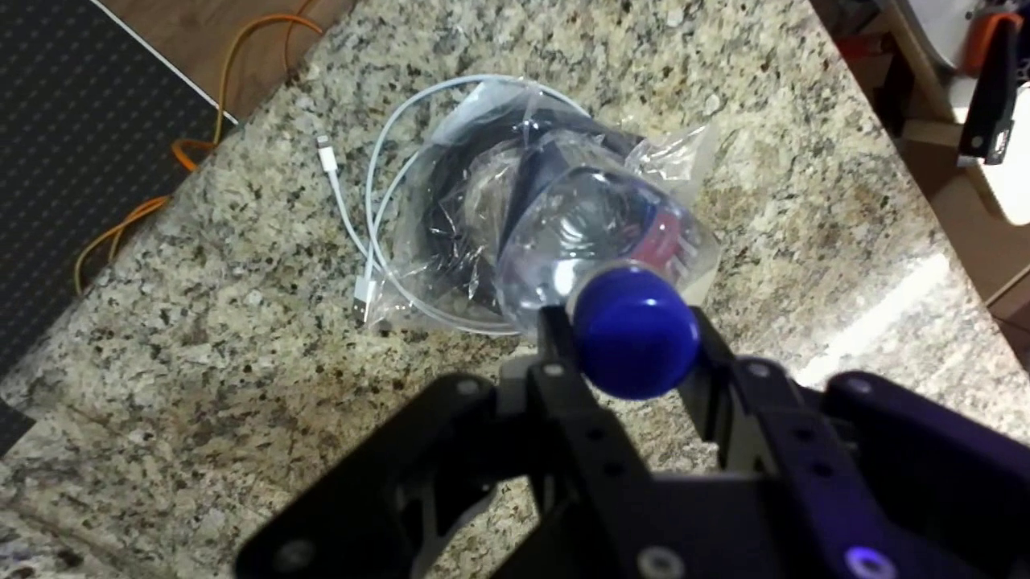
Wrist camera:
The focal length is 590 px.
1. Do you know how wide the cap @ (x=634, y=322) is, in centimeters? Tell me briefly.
The cap @ (x=634, y=322) is approximately 3.0 cm in width.
